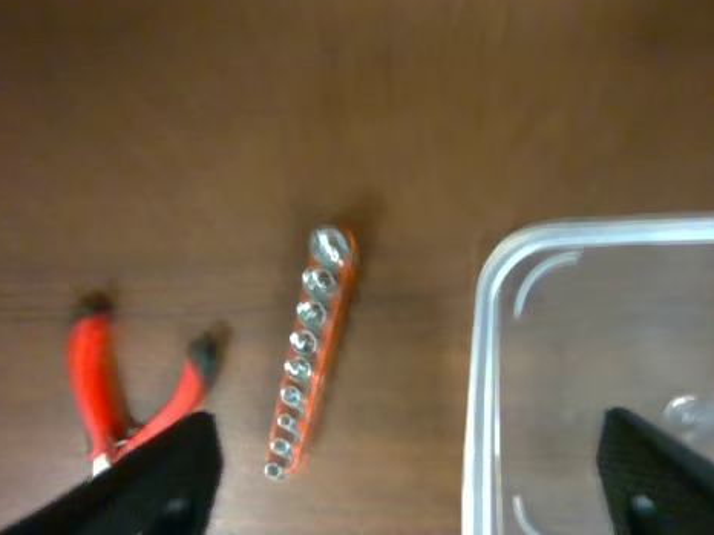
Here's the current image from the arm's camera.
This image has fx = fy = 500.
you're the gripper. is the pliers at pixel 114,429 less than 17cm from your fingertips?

no

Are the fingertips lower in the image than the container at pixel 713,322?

yes

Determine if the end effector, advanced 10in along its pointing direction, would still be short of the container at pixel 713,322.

no

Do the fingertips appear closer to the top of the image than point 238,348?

no

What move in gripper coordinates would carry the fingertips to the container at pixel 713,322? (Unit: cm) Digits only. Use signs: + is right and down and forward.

(13.0, 4.7, 11.1)

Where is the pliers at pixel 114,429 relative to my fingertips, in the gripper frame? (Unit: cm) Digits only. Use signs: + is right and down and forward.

(-15.3, 11.6, 11.7)

